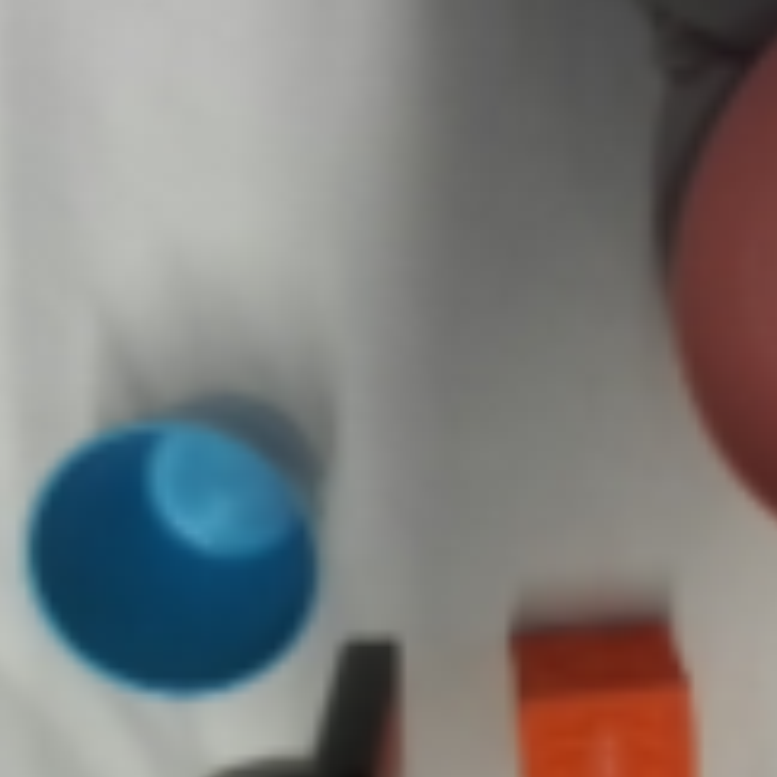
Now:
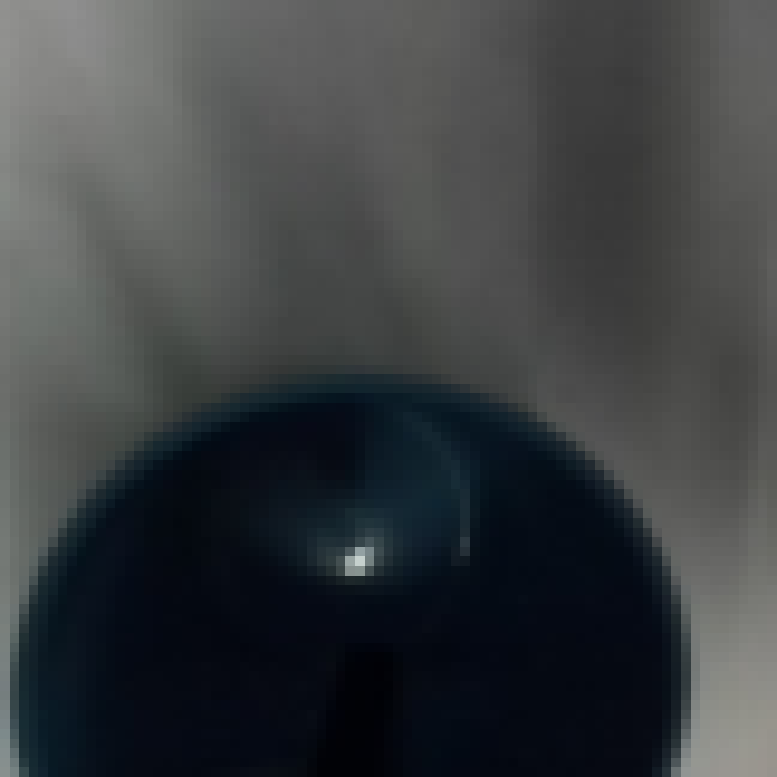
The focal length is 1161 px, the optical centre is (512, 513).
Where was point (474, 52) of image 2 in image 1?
[307, 236]
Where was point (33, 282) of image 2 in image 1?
[79, 348]
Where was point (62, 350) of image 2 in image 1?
[93, 382]
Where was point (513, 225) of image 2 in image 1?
[329, 326]
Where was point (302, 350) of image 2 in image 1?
[216, 387]
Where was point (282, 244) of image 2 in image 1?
[206, 332]
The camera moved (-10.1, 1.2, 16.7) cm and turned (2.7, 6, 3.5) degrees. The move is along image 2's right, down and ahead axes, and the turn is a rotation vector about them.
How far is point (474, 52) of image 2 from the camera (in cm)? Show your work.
Match in image 1: (307, 236)
Lens distortion: small
With the camera's turn undone = (307, 236) rotated by (-2.7, -6, -3.5) degrees = (166, 304)
Parallax in x = 166 - 474 = -308 px
Pixels from centre = 166 - 512 = -346 px
Depth = (focal length * move right - pixels from centre * move ahead) / parallax = (1161 * (-10.1) - (-346) * 16.7) / (-308) = (-11726.1 - (-5778.2)) / (-308) = -5947.9 / (-308) = 19.3 cm
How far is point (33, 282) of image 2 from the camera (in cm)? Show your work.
Match in image 1: (79, 348)
Lens distortion: small
With the camera's turn undone = (79, 348) rotated by (-2.7, -6, -3.5) degrees = (-71, 429)
Parallax in y = 429 - 282 = 147 px
Pixels from centre = 429 - 513 = -84 px
Depth = (focal length * move down - pixels from centre * move ahead) / parallax = (1161 * 1.2 - (-84) * 16.7) / 147 = (1393.2 - (-1402.8)) / 147 = 2796 / 147 = 19.0 cm
